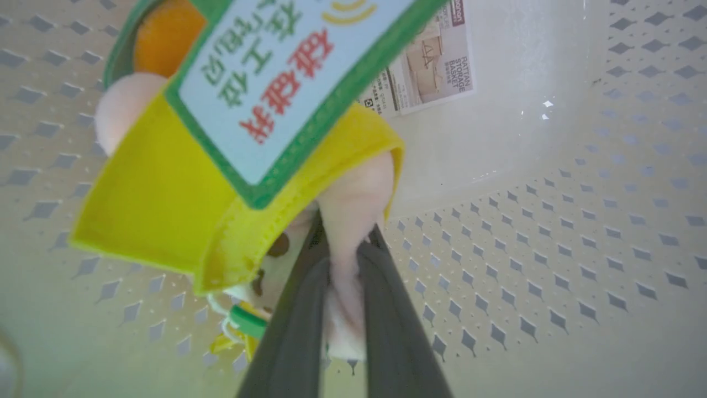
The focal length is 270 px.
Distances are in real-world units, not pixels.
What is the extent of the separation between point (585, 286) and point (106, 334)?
0.205 m

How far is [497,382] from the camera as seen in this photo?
0.100 meters

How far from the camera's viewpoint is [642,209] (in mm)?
129

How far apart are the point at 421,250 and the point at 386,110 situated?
9.3cm

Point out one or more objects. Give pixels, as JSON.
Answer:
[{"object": "green-edged printed tag", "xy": [287, 72]}]

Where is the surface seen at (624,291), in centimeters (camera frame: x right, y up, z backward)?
(11.7, -4.2, -10.9)

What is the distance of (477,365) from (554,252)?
7.4 centimetres

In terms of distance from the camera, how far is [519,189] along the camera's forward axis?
0.180 meters

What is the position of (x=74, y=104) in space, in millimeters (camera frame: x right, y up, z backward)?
(-114, 36, -106)

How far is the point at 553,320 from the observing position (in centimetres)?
11.2

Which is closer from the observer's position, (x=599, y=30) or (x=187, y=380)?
(x=187, y=380)

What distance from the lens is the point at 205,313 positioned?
5.25 inches

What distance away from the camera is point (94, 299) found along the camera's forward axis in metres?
0.106

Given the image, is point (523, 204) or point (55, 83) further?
point (523, 204)

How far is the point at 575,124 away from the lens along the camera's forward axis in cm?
17.0

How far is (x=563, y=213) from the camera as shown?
155 mm

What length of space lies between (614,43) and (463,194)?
121 millimetres

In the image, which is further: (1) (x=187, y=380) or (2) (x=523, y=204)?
(2) (x=523, y=204)
